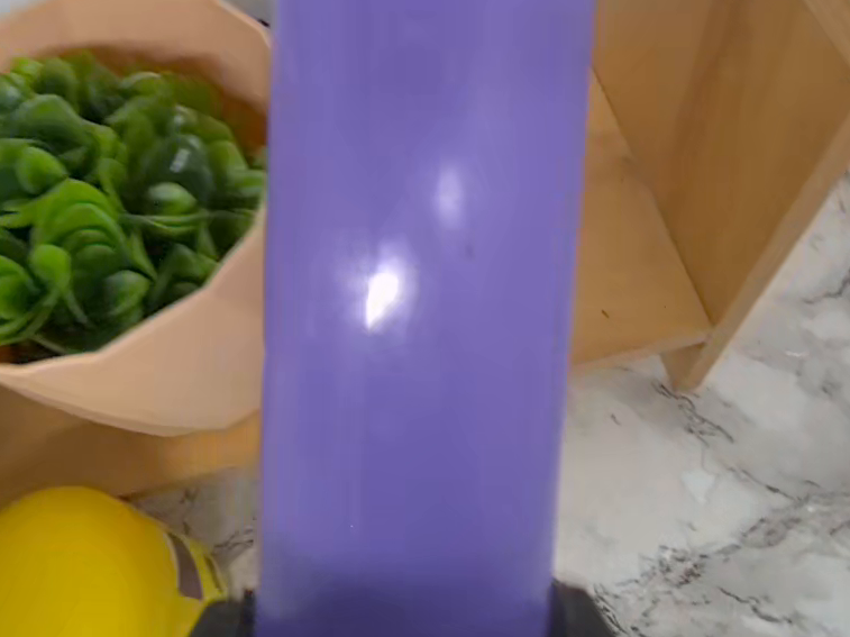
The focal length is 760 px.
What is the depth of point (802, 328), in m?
0.381
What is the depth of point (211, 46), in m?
0.277
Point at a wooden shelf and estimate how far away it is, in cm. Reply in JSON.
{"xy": [738, 46], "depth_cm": 23.8}
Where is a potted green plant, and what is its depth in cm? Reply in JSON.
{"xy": [62, 211], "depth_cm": 21.1}
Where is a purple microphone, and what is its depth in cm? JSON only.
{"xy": [423, 105], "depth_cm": 6.8}
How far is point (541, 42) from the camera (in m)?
0.070
